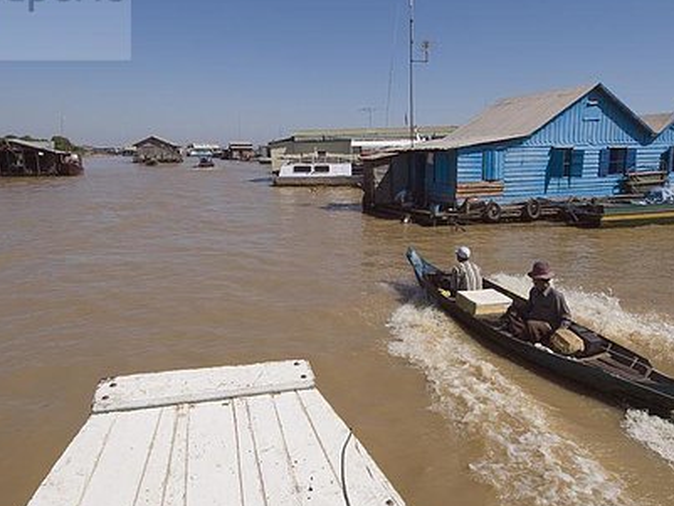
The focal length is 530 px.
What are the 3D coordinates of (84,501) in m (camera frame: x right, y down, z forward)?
(-1.14, 1.13, 2.48)

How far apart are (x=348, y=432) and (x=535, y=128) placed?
19903mm

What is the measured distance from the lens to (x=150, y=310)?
10.6 metres

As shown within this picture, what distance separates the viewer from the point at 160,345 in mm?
8719

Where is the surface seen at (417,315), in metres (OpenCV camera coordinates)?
(1.52, 1.16, 9.78)

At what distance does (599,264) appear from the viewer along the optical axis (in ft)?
44.6

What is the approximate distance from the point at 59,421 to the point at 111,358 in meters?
1.84

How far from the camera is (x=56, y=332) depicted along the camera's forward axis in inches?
370

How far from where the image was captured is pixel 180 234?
19.8 m

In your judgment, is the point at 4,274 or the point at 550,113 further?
the point at 550,113

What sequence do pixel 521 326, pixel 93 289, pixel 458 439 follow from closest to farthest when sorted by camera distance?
pixel 458 439
pixel 521 326
pixel 93 289

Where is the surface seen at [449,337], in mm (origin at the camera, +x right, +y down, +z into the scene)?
(1872, 1392, 8603)

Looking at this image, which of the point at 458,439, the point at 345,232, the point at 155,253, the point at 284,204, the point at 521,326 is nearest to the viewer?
the point at 458,439

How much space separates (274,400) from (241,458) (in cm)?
60

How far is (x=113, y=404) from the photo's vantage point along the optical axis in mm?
3349

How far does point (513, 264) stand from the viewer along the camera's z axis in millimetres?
14066

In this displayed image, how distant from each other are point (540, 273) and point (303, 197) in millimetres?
27599

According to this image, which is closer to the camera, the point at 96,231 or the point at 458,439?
the point at 458,439

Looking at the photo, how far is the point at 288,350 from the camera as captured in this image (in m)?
8.34

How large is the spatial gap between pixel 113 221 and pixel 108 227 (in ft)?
6.33

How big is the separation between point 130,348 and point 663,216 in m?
19.0

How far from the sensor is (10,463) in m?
5.60

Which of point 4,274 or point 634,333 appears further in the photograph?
point 4,274
